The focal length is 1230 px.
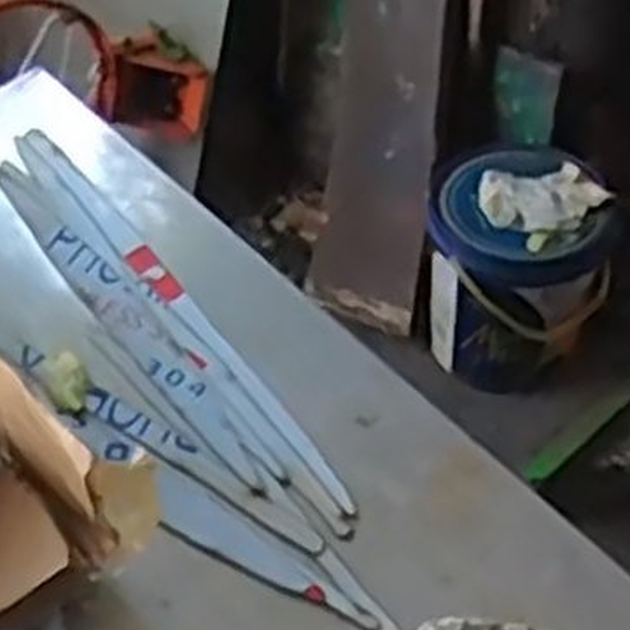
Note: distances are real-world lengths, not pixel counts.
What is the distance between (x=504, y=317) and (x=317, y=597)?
0.786m

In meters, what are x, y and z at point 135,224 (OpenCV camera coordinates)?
(-0.146, -0.073, 1.008)

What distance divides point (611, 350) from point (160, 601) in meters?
1.023

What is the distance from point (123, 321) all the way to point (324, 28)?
92.8cm

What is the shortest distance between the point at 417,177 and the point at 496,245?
177 mm

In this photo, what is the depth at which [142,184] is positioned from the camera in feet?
3.378

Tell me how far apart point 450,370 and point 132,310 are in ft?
2.553

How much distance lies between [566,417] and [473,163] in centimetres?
34.4

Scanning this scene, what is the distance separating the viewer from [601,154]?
1715 mm

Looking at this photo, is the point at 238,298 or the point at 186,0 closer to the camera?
the point at 238,298

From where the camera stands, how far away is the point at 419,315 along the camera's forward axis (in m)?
1.651

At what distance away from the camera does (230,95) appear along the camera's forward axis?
5.956 feet

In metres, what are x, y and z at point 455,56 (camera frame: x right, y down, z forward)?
(0.176, -0.323, 1.587)

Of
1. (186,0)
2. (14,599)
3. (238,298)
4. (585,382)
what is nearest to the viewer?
(14,599)

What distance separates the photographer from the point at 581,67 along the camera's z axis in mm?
1656

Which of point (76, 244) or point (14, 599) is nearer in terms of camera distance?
point (14, 599)

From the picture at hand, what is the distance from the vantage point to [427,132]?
5.267ft

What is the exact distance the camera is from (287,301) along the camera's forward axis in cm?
95.4

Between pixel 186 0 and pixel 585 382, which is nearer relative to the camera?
pixel 585 382

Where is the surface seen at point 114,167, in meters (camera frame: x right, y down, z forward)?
(-0.169, -0.124, 1.046)

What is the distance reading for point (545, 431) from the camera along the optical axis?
5.100 ft

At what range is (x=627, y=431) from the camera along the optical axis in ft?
5.307

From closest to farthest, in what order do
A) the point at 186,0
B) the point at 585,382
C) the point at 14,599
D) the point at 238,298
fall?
the point at 14,599, the point at 238,298, the point at 585,382, the point at 186,0
